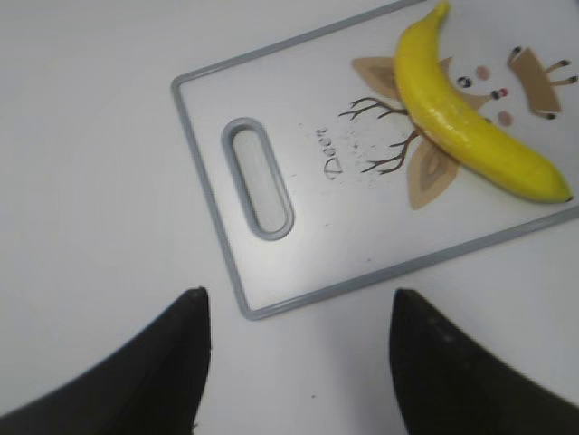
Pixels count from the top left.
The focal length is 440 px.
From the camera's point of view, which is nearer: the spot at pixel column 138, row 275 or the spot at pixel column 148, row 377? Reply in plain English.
The spot at pixel column 138, row 275 and the spot at pixel column 148, row 377 differ in depth, and the closer of them is the spot at pixel column 148, row 377.
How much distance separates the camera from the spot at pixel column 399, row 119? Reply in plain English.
Relative to the camera, the spot at pixel column 399, row 119 sits at a depth of 0.378 m.
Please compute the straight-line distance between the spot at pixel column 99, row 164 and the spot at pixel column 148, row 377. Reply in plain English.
The Euclidean distance from the spot at pixel column 99, row 164 to the spot at pixel column 148, row 377 measures 0.359 m.
